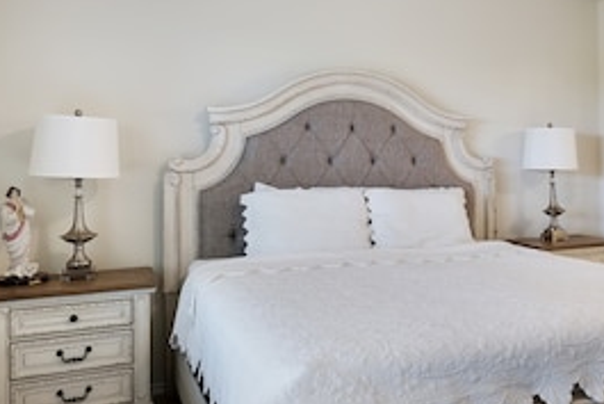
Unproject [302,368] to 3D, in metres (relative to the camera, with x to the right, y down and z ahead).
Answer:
(0.02, 0.41, 1.64)

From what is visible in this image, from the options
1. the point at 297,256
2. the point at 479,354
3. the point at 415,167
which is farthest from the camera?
the point at 415,167

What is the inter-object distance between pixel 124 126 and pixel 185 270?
80 centimetres

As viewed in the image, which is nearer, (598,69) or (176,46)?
(176,46)

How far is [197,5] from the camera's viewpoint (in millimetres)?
3627

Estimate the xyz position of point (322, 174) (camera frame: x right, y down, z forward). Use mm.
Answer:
(146, -159, 3677)

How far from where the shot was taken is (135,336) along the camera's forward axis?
10.2 ft

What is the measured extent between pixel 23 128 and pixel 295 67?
4.49 ft

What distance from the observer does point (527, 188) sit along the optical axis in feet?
13.8

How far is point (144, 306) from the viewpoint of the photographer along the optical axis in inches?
122

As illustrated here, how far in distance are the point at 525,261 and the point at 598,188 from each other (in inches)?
72.0

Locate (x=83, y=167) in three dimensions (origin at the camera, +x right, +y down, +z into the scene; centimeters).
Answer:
(-90, -16, 307)

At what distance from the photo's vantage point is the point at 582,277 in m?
2.44

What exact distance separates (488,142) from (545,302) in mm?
2244

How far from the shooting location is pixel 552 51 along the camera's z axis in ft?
13.9

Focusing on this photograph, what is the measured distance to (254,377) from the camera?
1714mm

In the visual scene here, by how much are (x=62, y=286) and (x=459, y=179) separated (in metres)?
2.21

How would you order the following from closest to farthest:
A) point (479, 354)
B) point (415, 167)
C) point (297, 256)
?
point (479, 354) → point (297, 256) → point (415, 167)

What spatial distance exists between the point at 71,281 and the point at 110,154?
59 cm

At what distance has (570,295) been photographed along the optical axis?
2.13 meters

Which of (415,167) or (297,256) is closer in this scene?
(297,256)

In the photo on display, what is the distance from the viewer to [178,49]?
361cm
